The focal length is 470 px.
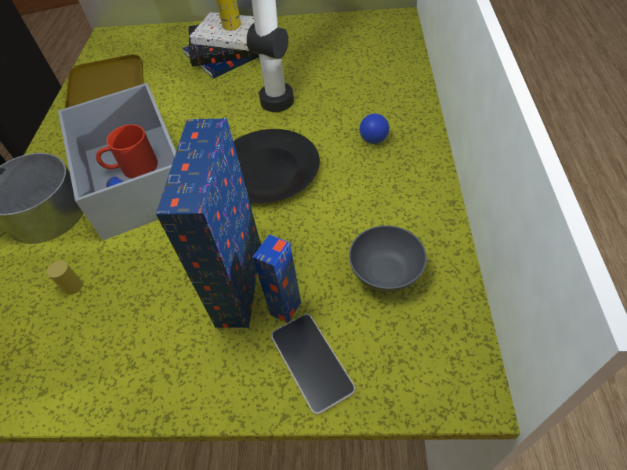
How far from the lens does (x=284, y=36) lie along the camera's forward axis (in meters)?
1.047

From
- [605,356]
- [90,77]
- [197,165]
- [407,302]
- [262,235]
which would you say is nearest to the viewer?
[605,356]

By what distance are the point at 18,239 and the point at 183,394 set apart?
1.664 ft

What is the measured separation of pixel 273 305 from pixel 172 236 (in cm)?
23.6

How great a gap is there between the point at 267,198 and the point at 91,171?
43.2 cm

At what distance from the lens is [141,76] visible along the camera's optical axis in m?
1.281

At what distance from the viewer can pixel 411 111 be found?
113.0cm

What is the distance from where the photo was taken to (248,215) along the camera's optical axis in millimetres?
813

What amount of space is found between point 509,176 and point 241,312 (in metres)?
0.461

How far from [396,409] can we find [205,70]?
101.3cm

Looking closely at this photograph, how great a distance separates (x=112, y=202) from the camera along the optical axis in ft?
2.940

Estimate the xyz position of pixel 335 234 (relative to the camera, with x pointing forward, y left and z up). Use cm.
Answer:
(92.1, -4.2, 0.1)

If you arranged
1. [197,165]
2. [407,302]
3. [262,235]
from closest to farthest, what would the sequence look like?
1. [197,165]
2. [407,302]
3. [262,235]

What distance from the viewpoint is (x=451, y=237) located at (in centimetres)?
89.6

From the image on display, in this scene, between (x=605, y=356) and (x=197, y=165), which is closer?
(x=605, y=356)

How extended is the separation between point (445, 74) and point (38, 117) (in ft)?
6.252

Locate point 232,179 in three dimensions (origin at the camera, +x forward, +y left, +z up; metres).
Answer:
(0.704, 0.121, 0.082)

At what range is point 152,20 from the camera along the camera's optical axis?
4.822ft

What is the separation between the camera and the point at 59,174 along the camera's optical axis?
3.371ft

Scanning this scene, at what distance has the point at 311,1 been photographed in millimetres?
1416

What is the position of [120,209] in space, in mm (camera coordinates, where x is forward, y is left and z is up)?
(916, 375, 49)

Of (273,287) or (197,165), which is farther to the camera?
(273,287)

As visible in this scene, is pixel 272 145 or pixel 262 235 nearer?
pixel 262 235
